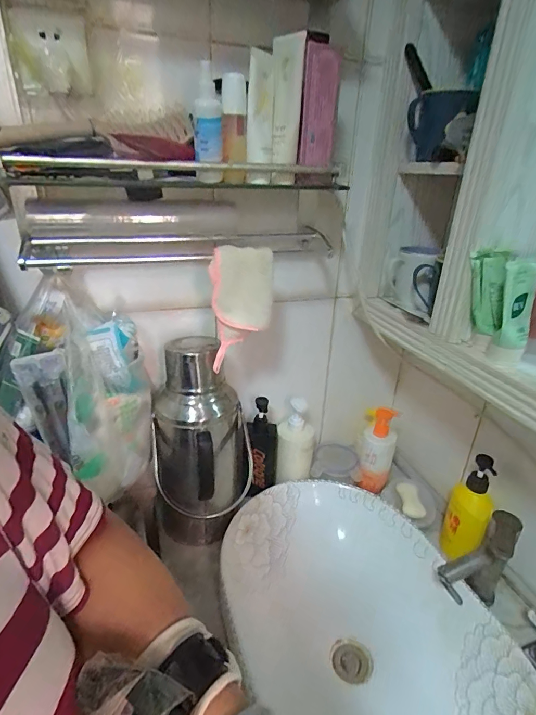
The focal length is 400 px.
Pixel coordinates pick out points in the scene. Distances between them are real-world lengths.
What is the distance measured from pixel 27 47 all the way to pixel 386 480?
0.98 meters

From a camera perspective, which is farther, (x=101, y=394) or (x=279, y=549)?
(x=279, y=549)

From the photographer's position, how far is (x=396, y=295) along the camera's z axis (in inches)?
29.35

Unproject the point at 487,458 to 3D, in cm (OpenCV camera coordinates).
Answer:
(38.4, 17.6, 70.3)

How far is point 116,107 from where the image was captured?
567 mm

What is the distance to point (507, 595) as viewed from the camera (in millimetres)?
716

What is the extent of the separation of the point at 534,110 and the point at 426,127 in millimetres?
167

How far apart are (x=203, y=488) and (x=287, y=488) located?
0.595 ft

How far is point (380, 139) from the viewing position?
2.393 feet

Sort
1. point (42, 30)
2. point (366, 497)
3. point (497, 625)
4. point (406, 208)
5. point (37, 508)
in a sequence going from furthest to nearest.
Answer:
point (366, 497), point (406, 208), point (497, 625), point (42, 30), point (37, 508)

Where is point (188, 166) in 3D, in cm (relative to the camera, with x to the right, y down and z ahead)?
(-10.5, -25.3, 53.2)

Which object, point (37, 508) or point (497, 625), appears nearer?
point (37, 508)

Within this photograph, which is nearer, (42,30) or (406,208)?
(42,30)

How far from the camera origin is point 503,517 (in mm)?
655

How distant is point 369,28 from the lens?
0.65 m

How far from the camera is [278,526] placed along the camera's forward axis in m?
0.80

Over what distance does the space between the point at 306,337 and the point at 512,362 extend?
35.0cm

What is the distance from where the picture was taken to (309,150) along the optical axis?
0.59 meters

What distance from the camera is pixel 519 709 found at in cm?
54.4

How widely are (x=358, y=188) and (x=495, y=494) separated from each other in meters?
0.64

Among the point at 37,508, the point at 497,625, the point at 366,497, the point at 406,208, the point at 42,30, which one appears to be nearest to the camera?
the point at 37,508

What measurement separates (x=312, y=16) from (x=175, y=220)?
14.69 inches

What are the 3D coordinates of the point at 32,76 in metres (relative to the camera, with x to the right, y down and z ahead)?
(-0.310, -0.370, 0.528)
